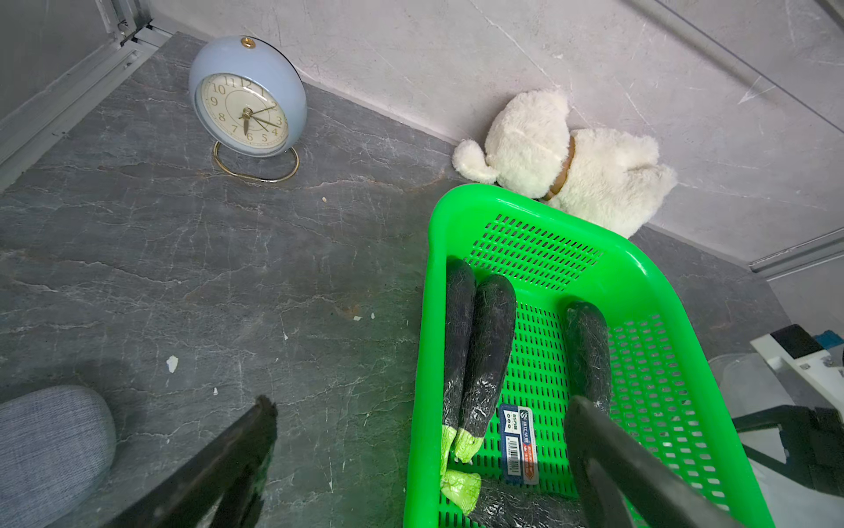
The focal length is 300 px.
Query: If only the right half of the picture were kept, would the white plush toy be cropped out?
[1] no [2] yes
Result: 1
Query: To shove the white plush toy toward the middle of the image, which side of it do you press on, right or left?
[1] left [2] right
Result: 2
